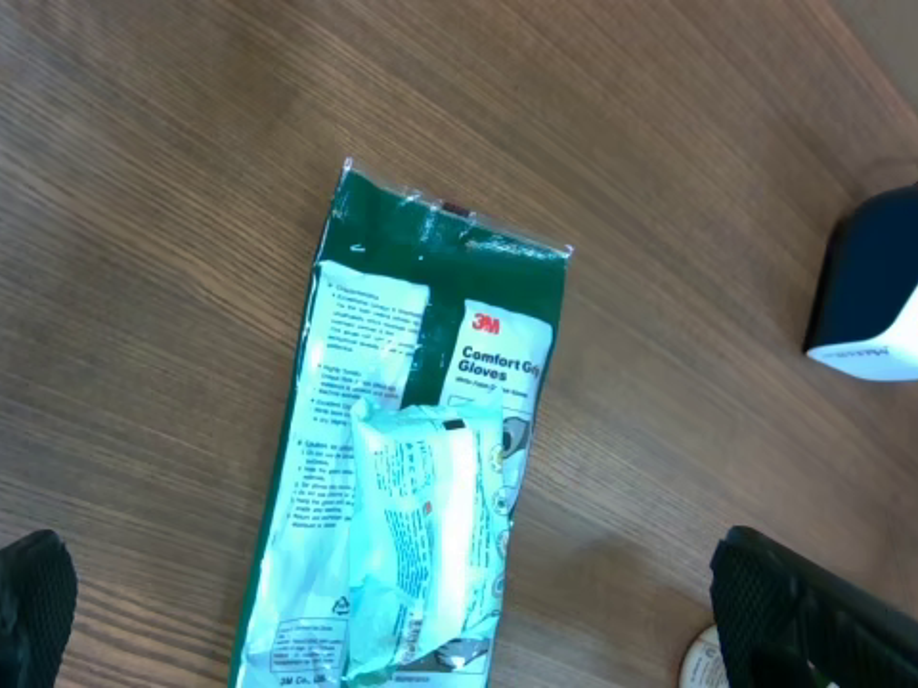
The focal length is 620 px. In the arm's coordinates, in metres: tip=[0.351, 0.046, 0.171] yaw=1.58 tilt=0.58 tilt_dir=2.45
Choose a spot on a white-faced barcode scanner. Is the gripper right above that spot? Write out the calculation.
White-faced barcode scanner: pixel (913, 289)
Going straight down, the gripper lands at: (222, 413)
Error right in the image ≈ 0.379 m
Error up in the image ≈ 0.064 m
Image right, in the arm's axes = (cos(yaw), sin(yaw)) = (cos(1.58), sin(1.58)) = (-0.009, 1.000)
Image up, in the arm's axes = (-sin(yaw), cos(yaw)) = (-1.000, -0.009)
Move = error right × image right + error up × image up = 0.379 × (-0.009, 1.000) + 0.064 × (-1.000, -0.009) = (-0.067, 0.378) m
New position = tip + move = (0.351, 0.046) + (-0.067, 0.378) = (0.284, 0.424) m
Length of the move = √((-0.067)² + 0.378²) = 0.384 m
Lined up (within 0.02 m)? 0.384 ≥ 0.02, so no
